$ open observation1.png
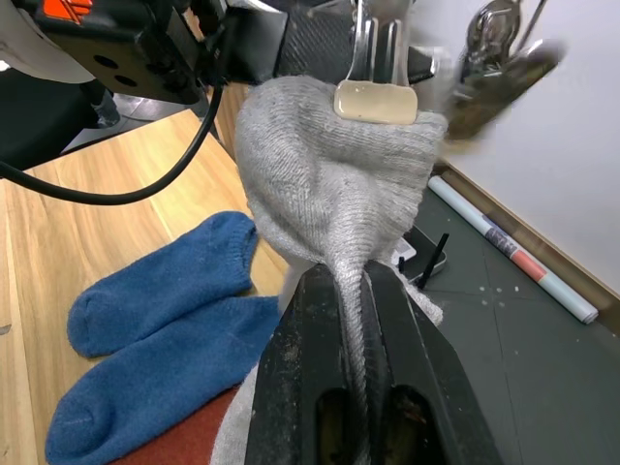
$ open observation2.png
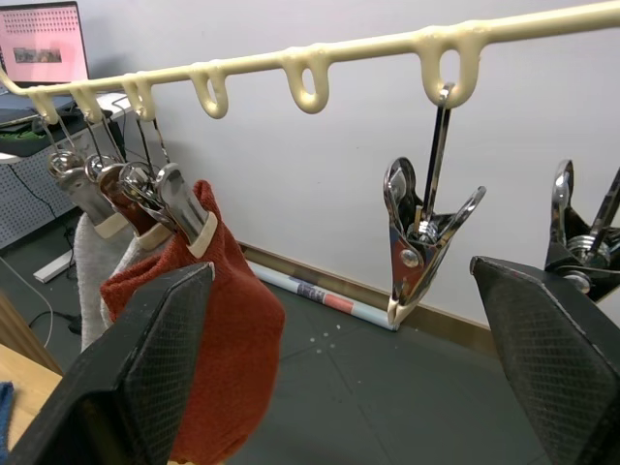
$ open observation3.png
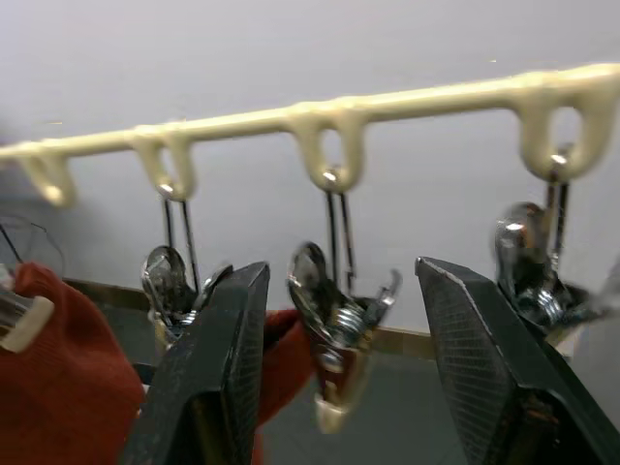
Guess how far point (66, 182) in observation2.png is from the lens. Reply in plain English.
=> Its depth is about 186 millimetres.
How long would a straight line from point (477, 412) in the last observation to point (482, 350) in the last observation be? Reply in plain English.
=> It's about 12 millimetres.
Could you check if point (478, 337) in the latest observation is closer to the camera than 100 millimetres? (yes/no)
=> Yes.
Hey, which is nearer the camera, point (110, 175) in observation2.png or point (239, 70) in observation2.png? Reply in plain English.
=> Point (239, 70) in observation2.png is closer.
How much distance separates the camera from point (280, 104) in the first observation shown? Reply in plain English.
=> Around 106 millimetres.
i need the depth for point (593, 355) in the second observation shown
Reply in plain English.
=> It's 63 millimetres away.
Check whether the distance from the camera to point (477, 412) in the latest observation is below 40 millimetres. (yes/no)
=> No.
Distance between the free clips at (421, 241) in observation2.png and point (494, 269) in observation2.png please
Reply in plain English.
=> Just about 45 millimetres.
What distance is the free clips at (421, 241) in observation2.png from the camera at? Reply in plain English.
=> 142 millimetres or so.
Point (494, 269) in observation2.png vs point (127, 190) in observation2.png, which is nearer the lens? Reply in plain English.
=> It looks like point (494, 269) in observation2.png is nearer.
